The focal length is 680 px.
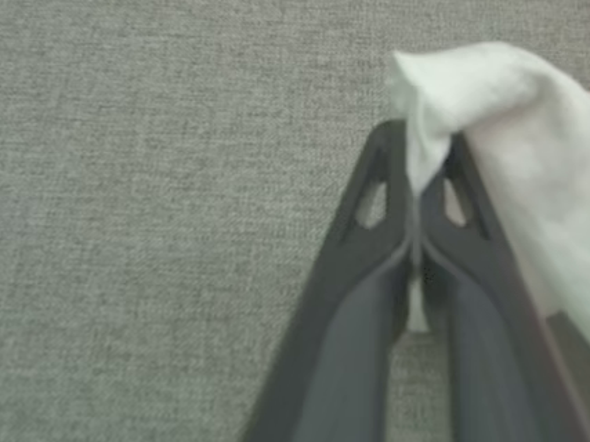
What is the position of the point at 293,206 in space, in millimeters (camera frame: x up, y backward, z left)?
(4, -166, 0)

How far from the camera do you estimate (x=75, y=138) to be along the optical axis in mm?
177

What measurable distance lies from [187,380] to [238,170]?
0.049m

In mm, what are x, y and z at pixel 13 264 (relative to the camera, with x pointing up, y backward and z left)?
(-9, -165, 63)

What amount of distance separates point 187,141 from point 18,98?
0.047 m

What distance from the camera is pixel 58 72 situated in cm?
18.6

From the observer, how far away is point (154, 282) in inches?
6.37

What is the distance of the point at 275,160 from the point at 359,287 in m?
0.097

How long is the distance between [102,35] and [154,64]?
1.9cm

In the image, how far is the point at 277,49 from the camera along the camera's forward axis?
0.607ft

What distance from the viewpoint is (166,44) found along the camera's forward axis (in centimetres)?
18.7

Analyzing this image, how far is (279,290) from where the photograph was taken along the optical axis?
0.522ft

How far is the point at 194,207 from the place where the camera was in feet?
0.550

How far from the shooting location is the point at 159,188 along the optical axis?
0.558 ft

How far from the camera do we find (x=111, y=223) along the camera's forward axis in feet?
0.550

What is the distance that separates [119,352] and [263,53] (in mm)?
83

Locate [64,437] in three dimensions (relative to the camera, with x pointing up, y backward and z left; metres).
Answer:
(-0.043, -0.152, 0.046)
